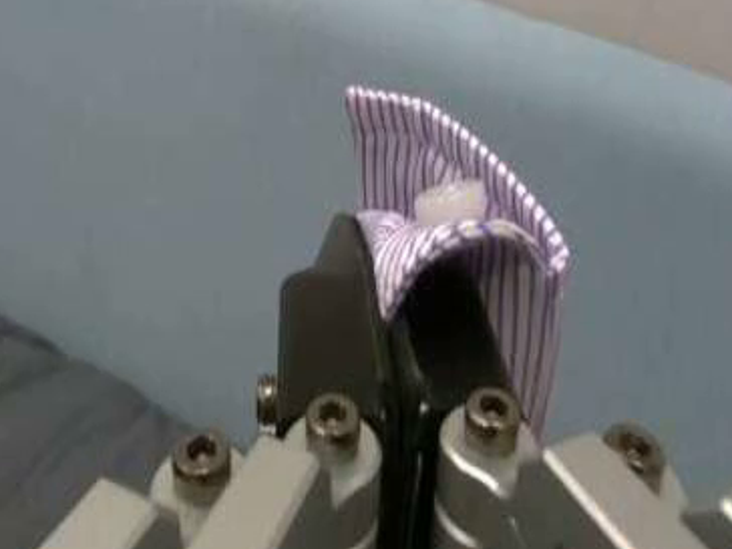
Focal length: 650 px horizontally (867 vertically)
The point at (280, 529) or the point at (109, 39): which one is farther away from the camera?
point at (109, 39)
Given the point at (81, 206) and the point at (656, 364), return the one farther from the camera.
point at (81, 206)
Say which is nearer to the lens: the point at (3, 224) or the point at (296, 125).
point at (296, 125)
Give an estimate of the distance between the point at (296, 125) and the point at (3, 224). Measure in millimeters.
348
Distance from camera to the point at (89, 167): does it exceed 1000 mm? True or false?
false
